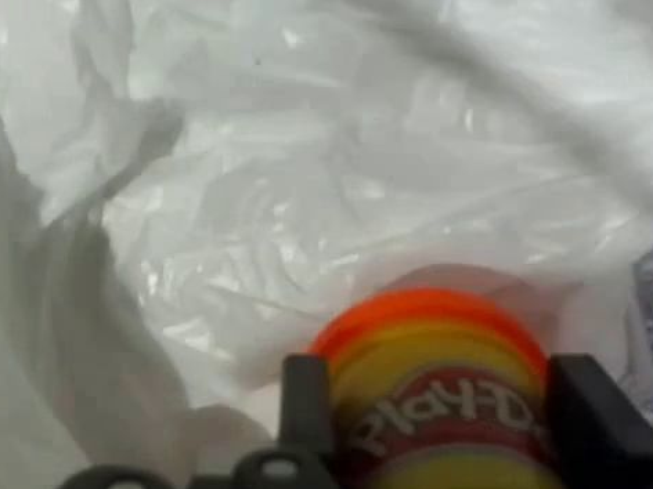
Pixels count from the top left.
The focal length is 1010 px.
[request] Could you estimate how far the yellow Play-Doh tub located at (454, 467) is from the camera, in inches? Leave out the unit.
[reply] 5.5
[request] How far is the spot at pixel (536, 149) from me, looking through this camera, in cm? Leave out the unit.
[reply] 19.7
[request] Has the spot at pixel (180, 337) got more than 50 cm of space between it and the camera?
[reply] nope
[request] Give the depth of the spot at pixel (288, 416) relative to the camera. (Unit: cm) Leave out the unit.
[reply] 14.2
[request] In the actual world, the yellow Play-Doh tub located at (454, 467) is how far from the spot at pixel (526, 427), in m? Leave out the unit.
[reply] 0.020
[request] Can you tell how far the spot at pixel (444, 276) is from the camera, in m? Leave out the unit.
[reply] 0.207
